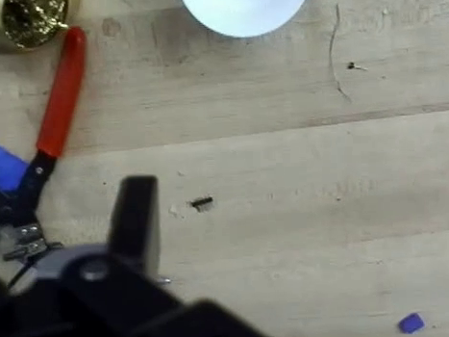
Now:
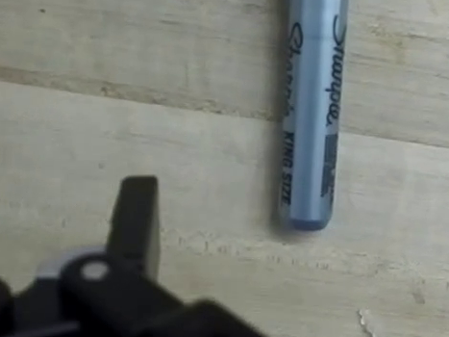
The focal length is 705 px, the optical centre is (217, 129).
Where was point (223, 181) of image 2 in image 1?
out of view
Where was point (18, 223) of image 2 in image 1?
[389, 191]
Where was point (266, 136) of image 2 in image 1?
out of view
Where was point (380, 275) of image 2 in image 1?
out of view
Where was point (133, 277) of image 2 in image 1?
on the gripper
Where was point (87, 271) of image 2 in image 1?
on the gripper
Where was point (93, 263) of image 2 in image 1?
on the gripper
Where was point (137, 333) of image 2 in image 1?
on the gripper
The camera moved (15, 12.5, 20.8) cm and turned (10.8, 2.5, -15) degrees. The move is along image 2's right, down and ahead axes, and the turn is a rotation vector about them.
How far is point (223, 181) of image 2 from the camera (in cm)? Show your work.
Match in image 1: out of view, so can't triangulate
Depth ≈ 27.5 cm
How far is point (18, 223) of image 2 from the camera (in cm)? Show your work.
Match in image 1: (389, 191)
Lens distortion: small
With the camera's turn undone = (389, 191) rotated by (-10.8, -2.5, 15) degrees = (323, 367)
Shift in x = 323 - 18 = 305 px
Pixels from centre = 323 - 217 = 106 px
Depth = (focal length · move right - pixels from centre · move ahead) / shift = (705 · 15 - 106 · 20.8) / 305 = (10575 - 2204.8) / 305 = 8370.2 / 305 = 27.4 cm
